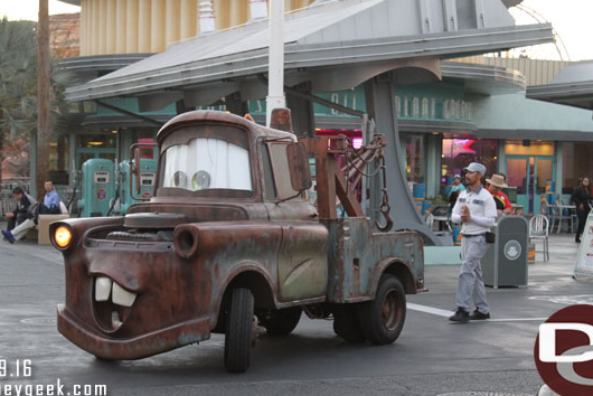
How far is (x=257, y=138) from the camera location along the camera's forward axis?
8.90m

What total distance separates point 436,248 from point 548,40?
4.53 metres

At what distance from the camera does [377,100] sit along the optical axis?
66.0ft

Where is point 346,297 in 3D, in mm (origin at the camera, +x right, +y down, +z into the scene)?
(464, 923, 9380)

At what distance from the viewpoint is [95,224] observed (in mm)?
8619

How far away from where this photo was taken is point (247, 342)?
806 centimetres

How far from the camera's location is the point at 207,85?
23.6 metres

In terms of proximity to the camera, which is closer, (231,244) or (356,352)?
(231,244)

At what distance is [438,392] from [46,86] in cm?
2161

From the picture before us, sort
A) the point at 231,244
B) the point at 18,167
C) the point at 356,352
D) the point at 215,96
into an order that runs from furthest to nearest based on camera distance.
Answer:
1. the point at 18,167
2. the point at 215,96
3. the point at 356,352
4. the point at 231,244

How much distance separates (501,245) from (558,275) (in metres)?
2.72

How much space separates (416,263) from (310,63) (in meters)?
8.86

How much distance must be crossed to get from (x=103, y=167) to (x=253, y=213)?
806 inches

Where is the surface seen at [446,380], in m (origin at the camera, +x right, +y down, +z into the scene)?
(1.22, 1.48, 8.14)

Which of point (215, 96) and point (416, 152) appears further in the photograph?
point (416, 152)

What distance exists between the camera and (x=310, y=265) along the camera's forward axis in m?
8.93

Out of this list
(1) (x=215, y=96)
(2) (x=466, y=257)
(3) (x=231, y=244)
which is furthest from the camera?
(1) (x=215, y=96)

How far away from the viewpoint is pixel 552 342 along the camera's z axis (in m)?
6.79

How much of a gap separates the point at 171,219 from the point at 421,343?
3209 millimetres

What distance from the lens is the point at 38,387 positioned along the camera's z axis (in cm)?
746

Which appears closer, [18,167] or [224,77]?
[224,77]

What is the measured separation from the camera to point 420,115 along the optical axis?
35.2 metres

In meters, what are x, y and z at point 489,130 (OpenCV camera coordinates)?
(7.33, -2.57, 38.17)
